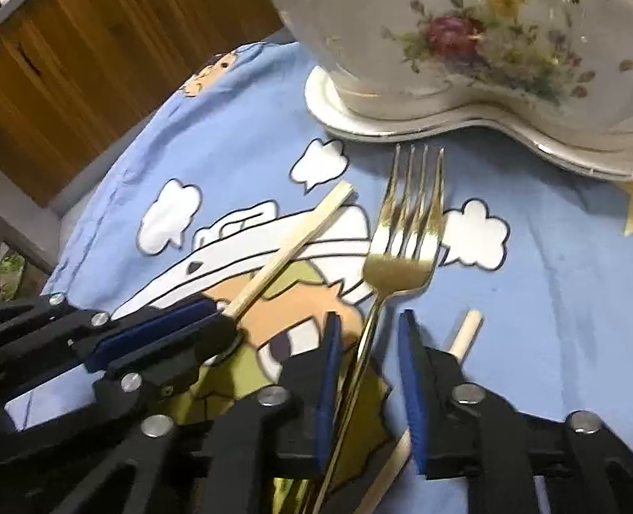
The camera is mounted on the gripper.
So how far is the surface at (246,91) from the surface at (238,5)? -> Roughly 1129 mm.
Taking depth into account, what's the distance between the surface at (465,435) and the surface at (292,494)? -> Around 69 mm, point to point.
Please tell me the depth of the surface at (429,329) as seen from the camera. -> Approximately 124 mm.
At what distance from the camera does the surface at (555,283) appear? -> Looks like 113 mm.
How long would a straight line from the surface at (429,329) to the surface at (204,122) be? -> 191 mm
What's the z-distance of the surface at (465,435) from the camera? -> That's 68 mm.
